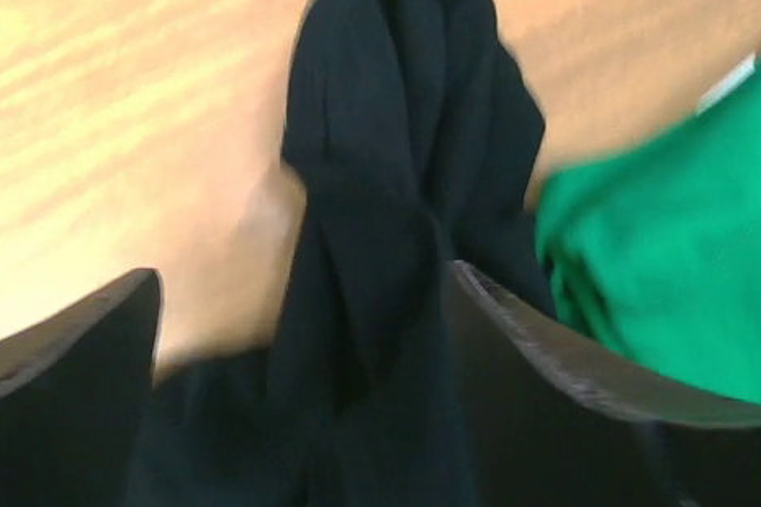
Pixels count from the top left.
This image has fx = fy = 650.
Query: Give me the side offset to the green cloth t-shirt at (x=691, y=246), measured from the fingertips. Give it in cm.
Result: Right 12.4 cm.
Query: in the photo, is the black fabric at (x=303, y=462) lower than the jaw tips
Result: Yes.
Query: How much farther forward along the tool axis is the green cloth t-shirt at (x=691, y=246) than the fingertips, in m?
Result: 0.039 m.
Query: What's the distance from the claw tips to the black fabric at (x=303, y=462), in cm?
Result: 9.3 cm.
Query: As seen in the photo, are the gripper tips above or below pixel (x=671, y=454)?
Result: Above.
